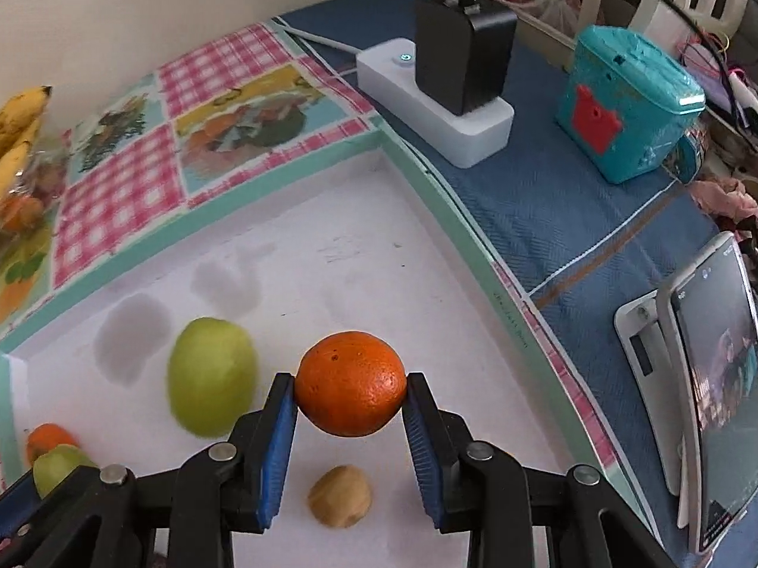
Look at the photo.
Toward the white power strip at (471, 137), the teal box at (630, 102) needs a camera-frame move of 3.4in left, 0.7in down and 1.8in forward.
To be horizontally centred in the photo, the green fruit at (213, 363) would need to move right.
To place the white power strip at the orange at (348, 381), the robot would have to move it horizontally to the left in the image.
the orange at (348, 381) is the destination; in depth from the camera, the white power strip goes closer
